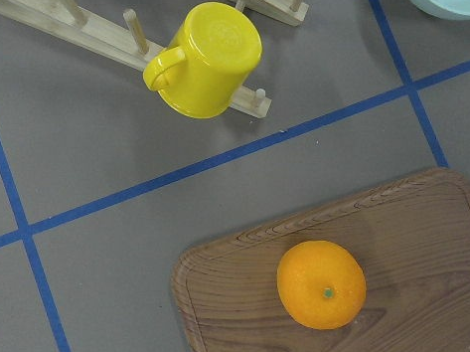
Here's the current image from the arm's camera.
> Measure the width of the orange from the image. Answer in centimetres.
7.2
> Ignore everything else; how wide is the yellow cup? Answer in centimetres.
6.4
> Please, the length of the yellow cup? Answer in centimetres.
9.3
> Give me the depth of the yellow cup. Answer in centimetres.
35.0
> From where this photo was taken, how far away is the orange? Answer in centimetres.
37.8
